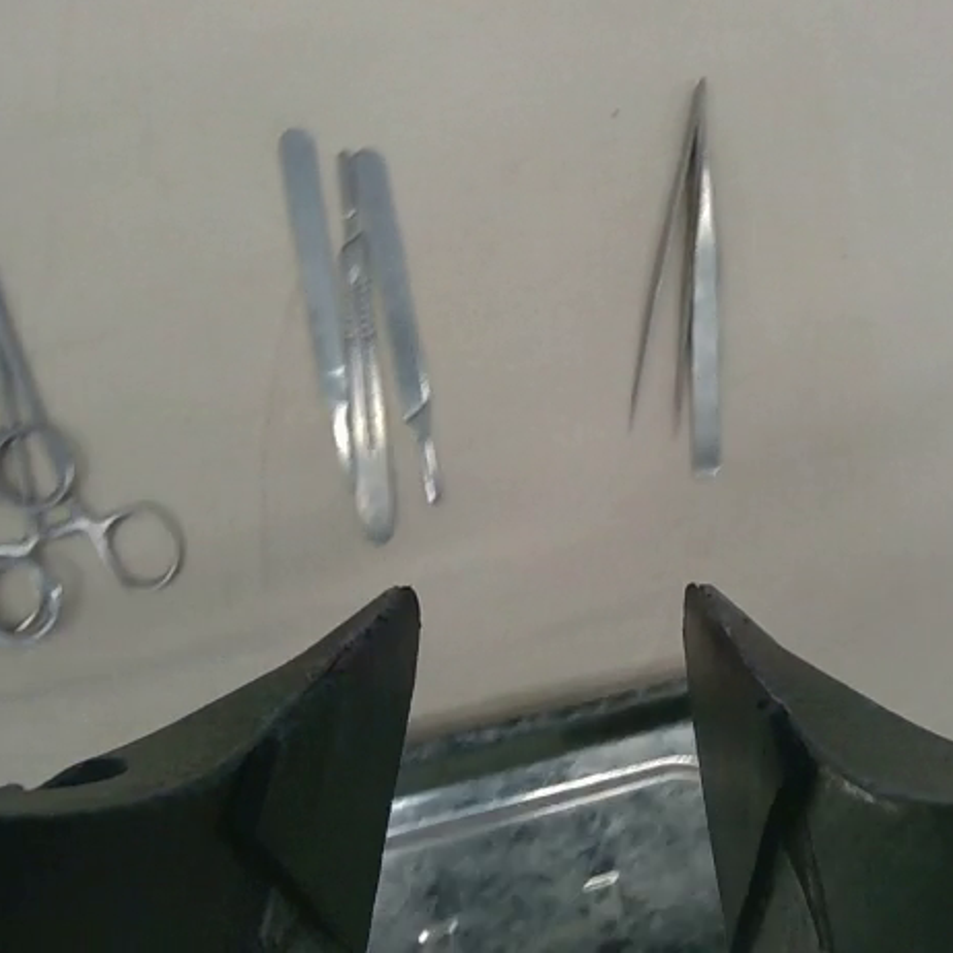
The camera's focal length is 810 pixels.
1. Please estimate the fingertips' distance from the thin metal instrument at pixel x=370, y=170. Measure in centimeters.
Estimated at 19.6 cm.
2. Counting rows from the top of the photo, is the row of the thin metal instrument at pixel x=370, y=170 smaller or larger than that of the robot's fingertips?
The row number is smaller for the thin metal instrument at pixel x=370, y=170.
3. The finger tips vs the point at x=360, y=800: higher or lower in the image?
The finger tips are higher in the image.
